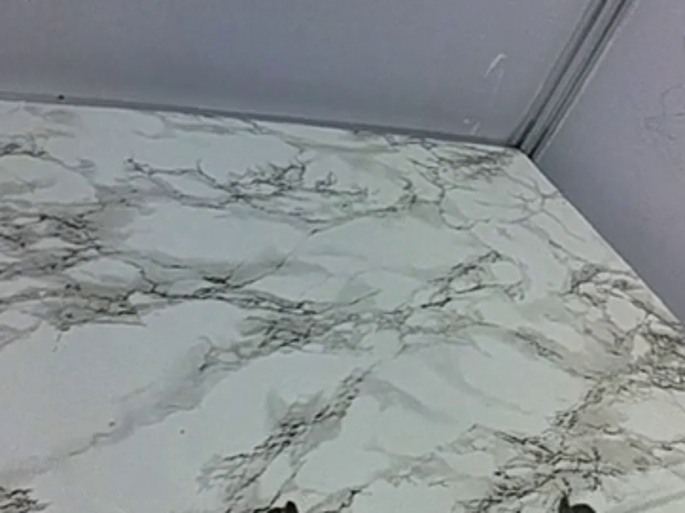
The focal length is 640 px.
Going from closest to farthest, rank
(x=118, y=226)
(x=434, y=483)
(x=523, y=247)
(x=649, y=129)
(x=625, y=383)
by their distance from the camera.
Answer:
(x=434, y=483) < (x=118, y=226) < (x=625, y=383) < (x=523, y=247) < (x=649, y=129)

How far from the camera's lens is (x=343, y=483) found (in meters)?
0.307

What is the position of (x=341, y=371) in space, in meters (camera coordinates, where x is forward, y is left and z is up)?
(0.366, 0.001, -0.066)

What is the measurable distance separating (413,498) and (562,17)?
1.825 feet

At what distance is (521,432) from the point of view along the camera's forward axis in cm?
37.7

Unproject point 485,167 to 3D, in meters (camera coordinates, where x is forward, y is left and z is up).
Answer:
(0.648, -0.148, 0.092)

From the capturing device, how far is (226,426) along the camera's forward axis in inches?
12.17

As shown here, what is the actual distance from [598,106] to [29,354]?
65.1 cm

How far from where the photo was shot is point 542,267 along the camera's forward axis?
53.6 centimetres

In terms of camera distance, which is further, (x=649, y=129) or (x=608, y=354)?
(x=649, y=129)

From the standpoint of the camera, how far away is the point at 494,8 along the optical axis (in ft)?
1.986

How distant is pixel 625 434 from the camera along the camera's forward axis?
40.4cm

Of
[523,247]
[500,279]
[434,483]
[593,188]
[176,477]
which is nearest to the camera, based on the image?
[176,477]

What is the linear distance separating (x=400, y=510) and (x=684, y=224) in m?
0.478

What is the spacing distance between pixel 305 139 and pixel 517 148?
1.093ft

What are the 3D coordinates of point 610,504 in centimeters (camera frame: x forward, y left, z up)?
(35.0, -16.0, -15.6)

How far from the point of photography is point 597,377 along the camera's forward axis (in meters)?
0.444

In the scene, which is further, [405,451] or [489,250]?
[489,250]

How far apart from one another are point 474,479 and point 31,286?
0.264m

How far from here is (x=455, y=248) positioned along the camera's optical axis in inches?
20.05

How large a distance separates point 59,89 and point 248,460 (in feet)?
1.143

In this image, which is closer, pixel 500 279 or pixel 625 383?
pixel 625 383

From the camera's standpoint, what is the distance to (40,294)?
1.060 ft
